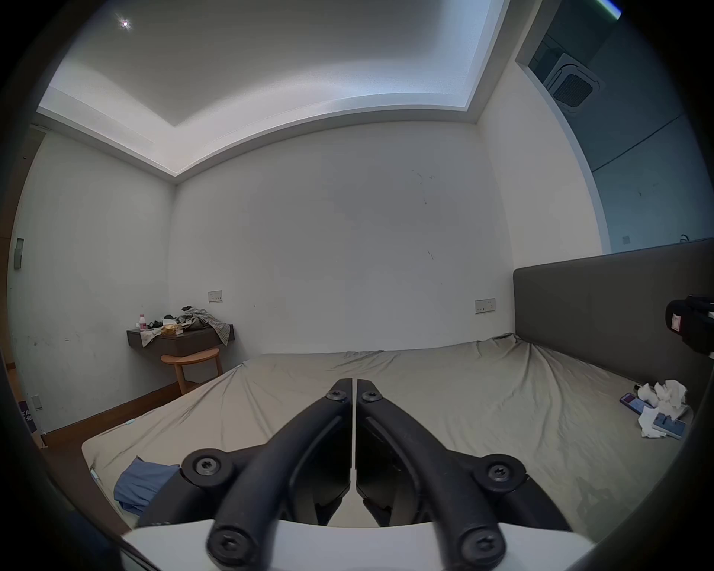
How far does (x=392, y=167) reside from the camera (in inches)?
57.98

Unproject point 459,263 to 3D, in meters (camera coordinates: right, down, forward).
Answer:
(0.739, -0.169, 1.412)

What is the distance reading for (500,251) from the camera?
1370 millimetres

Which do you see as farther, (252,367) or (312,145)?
(312,145)

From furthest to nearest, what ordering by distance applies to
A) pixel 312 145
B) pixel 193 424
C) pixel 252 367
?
pixel 312 145 > pixel 252 367 > pixel 193 424

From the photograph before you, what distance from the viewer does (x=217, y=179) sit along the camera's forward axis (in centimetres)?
166.1

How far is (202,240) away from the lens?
1661 millimetres

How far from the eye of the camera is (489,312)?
1.378 metres

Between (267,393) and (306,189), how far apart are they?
144.9 cm

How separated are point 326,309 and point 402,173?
1.183 m

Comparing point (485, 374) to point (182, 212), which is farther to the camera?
point (182, 212)

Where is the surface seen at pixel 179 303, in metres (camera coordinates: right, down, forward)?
(-1.846, 0.175, 1.694)

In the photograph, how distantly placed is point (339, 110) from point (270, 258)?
145.0 cm

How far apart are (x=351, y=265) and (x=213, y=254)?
129.7 centimetres

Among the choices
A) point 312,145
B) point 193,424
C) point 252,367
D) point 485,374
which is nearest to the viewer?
point 193,424

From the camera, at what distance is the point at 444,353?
1.259 m

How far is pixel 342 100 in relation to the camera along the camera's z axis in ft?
4.748

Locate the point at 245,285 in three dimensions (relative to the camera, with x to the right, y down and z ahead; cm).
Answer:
(-92.2, -0.9, 159.6)

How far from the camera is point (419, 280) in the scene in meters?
1.445

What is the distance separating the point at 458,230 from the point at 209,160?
8.014 feet

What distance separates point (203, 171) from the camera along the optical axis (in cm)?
169.4

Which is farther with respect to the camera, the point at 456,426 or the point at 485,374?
the point at 485,374

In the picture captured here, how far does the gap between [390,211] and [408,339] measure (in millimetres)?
940
